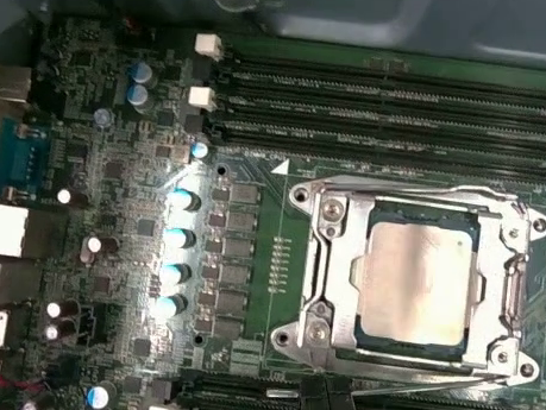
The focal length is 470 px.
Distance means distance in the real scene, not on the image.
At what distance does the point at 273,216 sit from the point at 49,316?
3.71 inches

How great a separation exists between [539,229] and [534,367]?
0.053m

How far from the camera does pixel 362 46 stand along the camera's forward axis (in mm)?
191

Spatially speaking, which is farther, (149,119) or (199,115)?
(149,119)

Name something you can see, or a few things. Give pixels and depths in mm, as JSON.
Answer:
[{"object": "motherboard", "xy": [131, 80], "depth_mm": 193}, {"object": "cpu", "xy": [414, 285], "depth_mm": 172}, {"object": "thin lever", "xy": [435, 386], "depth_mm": 174}, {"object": "cover", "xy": [326, 281], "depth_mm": 176}]

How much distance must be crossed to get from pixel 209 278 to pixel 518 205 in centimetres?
12.2

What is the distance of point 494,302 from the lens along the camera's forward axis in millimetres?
171

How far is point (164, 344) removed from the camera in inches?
7.17

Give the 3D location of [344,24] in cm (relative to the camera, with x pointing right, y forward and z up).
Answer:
(2.8, 18.5, 7.1)

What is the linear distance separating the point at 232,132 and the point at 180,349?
86mm

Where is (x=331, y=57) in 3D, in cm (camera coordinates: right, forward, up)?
(2.3, 18.9, 5.9)

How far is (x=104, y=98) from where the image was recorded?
0.632 ft

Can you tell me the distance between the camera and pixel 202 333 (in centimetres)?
18.2

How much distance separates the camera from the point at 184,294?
0.183 meters

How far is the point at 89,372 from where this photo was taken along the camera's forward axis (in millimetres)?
182

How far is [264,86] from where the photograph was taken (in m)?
0.186
